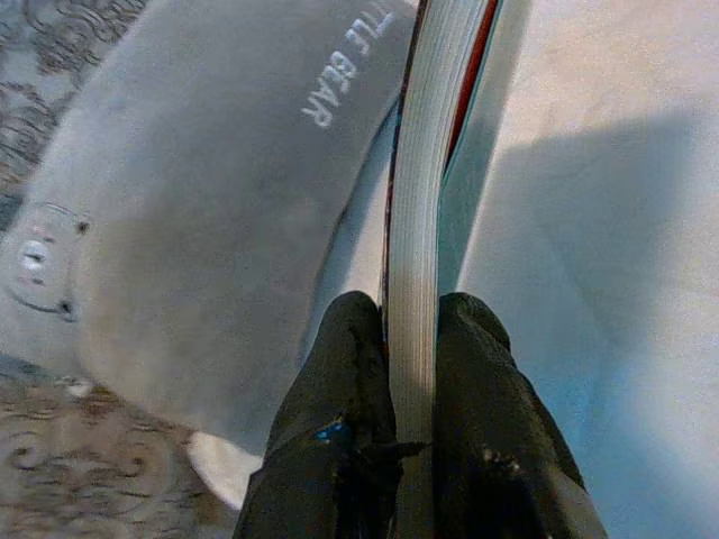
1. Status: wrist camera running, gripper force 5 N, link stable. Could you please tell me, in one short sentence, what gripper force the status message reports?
The reported gripper force is 5 N.
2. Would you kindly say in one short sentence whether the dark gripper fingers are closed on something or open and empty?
The gripper fingers are closed on something.
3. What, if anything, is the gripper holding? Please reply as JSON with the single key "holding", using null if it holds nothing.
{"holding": "book"}
4. Which one's nearer, the page block at column 420, row 224 or the point at column 551, row 112?
It's the page block at column 420, row 224.
5. What's the camera's distance to the point at column 376, row 362? No need to be exact.
Approximately 7 cm.
6. Find the depth of the point at column 106, row 120. No need to be exact.
30 cm, roughly.
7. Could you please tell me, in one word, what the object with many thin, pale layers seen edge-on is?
Book
